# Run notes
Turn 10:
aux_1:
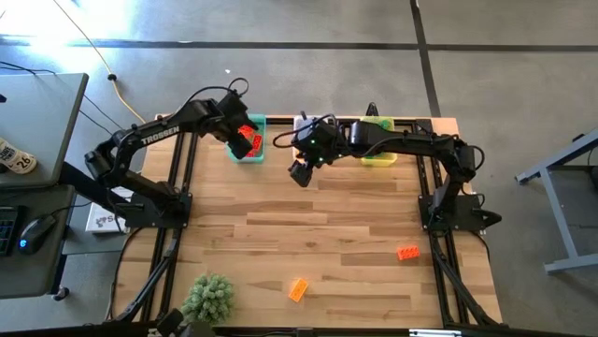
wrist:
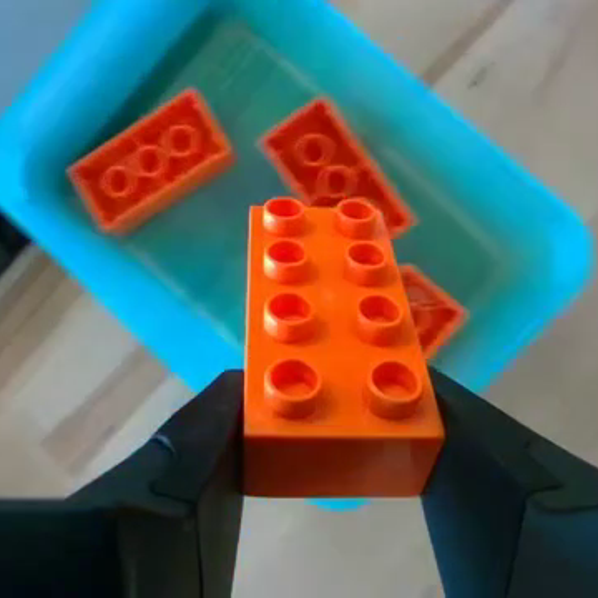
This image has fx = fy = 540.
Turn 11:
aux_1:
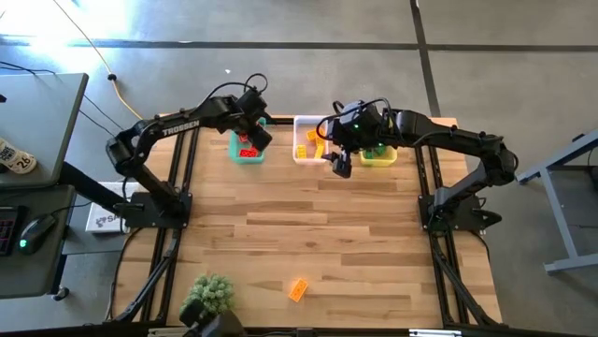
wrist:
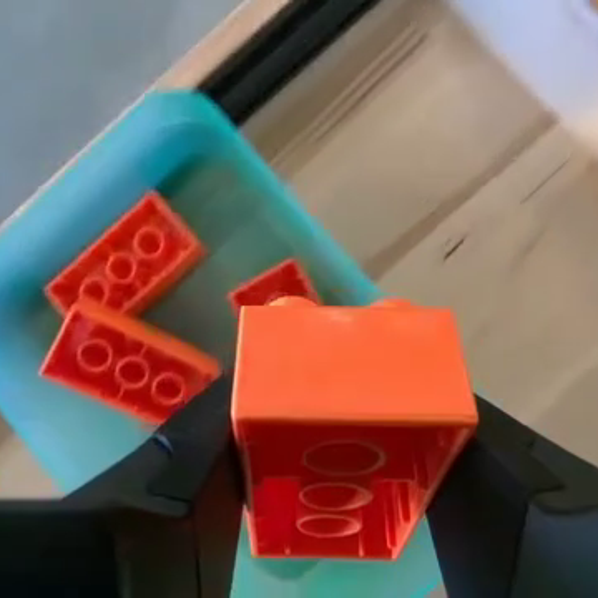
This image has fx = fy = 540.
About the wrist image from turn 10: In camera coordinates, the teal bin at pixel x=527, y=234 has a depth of 20.3cm.
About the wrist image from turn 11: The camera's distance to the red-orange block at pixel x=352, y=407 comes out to 7.0cm.
